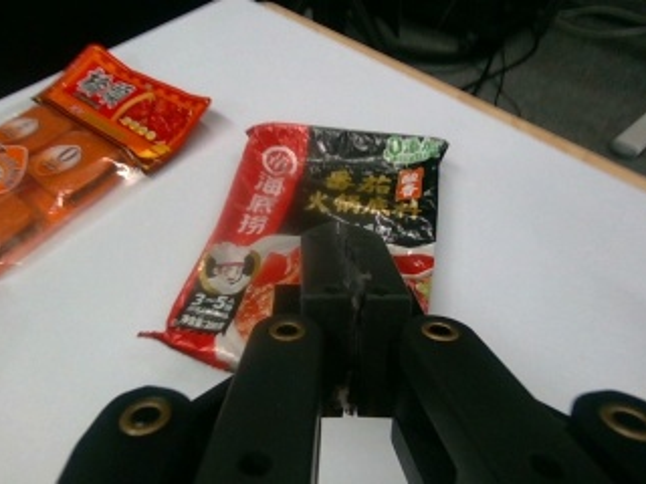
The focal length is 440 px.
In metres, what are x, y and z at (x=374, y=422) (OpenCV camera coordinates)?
(0.027, 0.095, 0.233)

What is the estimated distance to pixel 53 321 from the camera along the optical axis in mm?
273

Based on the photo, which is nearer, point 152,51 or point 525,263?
point 525,263

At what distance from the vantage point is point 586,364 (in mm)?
249

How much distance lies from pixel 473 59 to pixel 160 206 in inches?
58.90

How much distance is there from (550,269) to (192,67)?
37.7 centimetres

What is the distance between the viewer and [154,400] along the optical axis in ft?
0.192

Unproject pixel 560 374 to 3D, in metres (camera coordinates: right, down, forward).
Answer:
(0.128, 0.072, 0.246)

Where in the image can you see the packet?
[321,220]

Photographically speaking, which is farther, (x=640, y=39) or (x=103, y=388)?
(x=640, y=39)

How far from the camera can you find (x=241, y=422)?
5.3 cm

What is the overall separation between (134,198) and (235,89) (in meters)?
0.154

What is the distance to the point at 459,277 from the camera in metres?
0.285

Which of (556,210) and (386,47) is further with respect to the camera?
(386,47)

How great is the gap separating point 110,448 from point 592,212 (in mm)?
339

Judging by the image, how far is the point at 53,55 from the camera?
66.3 cm

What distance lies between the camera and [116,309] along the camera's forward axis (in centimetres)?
27.7

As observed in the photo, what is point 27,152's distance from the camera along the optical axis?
1.121 feet
